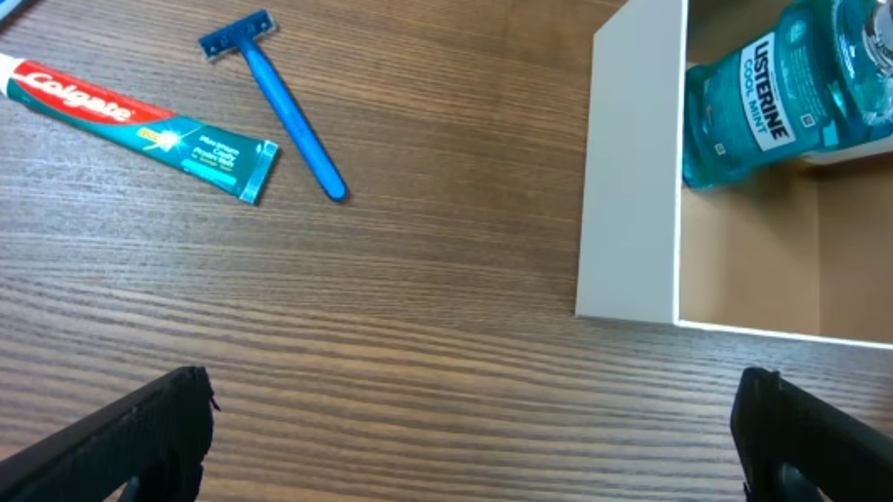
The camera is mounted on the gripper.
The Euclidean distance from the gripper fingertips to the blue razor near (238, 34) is 26.8 cm.
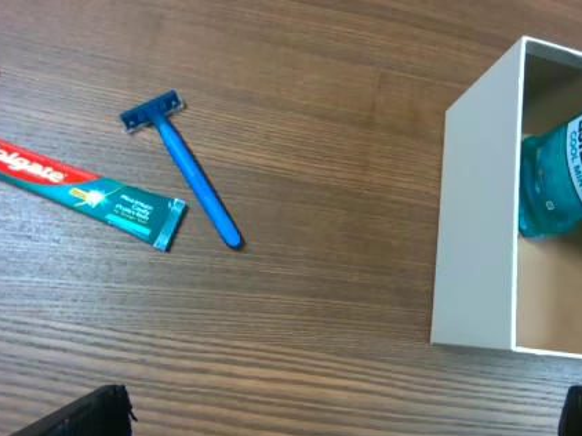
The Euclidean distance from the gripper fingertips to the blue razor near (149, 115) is 26.7 cm.
